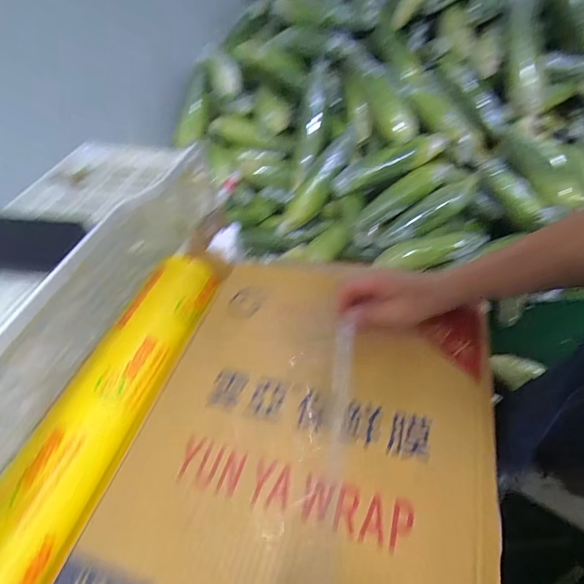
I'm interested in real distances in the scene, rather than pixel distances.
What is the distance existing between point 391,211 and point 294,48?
1.536ft

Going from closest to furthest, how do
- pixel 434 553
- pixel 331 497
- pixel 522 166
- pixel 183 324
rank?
pixel 434 553 < pixel 331 497 < pixel 183 324 < pixel 522 166

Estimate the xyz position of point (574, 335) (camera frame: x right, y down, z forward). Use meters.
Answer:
(0.525, 0.082, 0.713)

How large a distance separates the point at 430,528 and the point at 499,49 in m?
0.909

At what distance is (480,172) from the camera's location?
77.7cm

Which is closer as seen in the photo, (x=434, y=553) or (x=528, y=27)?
(x=434, y=553)

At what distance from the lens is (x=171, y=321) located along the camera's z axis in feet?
1.636

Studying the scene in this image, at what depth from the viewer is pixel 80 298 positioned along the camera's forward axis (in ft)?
1.704

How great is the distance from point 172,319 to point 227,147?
24.08 inches

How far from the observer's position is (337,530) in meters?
0.316

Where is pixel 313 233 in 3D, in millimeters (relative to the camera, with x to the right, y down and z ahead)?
(51, -142, 921)

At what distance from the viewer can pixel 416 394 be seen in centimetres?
38.0

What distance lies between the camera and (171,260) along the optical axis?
535mm

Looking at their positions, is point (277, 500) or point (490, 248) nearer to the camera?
point (277, 500)

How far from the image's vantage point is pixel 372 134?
83.4cm

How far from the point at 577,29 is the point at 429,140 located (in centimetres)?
40.6

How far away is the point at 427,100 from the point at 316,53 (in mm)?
279

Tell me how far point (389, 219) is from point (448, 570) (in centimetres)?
63.5

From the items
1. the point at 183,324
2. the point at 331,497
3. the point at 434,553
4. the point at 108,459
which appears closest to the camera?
the point at 434,553

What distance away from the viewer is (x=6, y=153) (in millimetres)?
1515

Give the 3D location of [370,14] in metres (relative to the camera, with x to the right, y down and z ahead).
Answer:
(0.174, -0.617, 0.852)

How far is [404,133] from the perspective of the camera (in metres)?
0.787

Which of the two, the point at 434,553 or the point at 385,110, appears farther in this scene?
the point at 385,110
